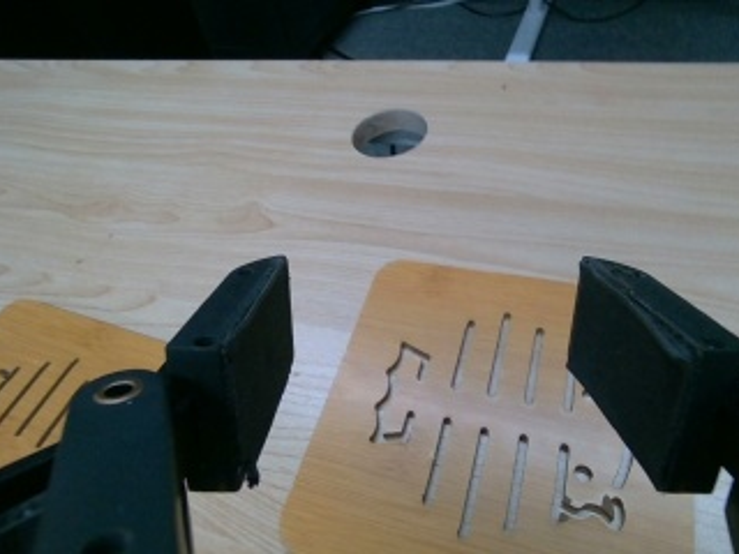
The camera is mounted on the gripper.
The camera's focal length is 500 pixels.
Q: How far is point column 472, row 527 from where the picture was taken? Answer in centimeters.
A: 17.6 cm
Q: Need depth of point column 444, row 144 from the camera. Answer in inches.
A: 12.2 in
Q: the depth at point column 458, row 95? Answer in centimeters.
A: 33.6 cm
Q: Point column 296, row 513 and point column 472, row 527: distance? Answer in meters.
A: 0.066 m
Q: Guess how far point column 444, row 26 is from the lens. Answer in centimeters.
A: 161.8 cm
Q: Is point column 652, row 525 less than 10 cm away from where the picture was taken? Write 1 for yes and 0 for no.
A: 0
